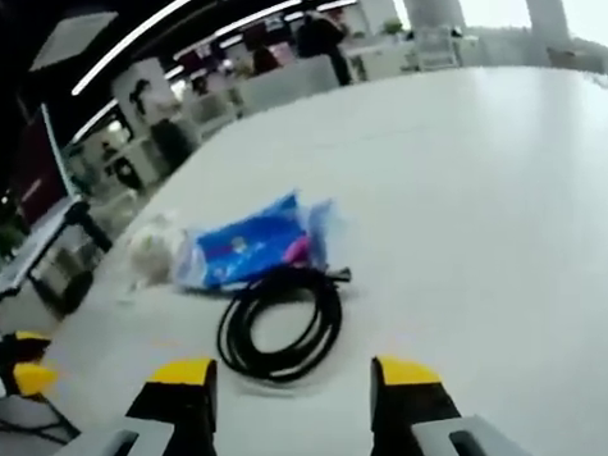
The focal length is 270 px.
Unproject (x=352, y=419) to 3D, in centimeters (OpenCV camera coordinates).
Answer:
(3.5, 12.8, 14.8)

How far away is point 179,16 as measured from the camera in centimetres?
290.1

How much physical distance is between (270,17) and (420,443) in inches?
145.97

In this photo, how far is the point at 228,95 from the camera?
8.717 feet

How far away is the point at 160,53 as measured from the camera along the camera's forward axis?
3.165 meters

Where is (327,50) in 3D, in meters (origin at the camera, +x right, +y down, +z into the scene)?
(0.255, -1.772, 2.296)

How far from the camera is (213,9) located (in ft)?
9.641

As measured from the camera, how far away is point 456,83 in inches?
25.56

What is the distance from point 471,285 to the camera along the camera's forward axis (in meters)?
0.197

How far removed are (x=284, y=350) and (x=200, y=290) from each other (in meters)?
0.152

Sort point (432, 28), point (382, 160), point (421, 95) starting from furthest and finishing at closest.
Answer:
point (432, 28) > point (421, 95) > point (382, 160)

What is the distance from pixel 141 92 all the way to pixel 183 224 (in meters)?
3.498

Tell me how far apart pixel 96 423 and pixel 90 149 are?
4.782 metres

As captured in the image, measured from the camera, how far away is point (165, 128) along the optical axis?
3029mm

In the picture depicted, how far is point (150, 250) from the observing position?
32.1cm

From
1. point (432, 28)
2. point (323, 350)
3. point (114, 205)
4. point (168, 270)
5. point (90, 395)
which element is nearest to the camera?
point (323, 350)

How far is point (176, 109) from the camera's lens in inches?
115.98

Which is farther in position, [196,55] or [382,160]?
[196,55]

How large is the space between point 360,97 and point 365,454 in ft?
2.761

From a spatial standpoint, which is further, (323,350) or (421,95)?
(421,95)

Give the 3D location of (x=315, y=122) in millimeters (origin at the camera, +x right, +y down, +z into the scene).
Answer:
(33, -278, 679)

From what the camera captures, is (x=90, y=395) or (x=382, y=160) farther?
(x=382, y=160)

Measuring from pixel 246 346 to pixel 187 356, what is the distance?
0.075 m
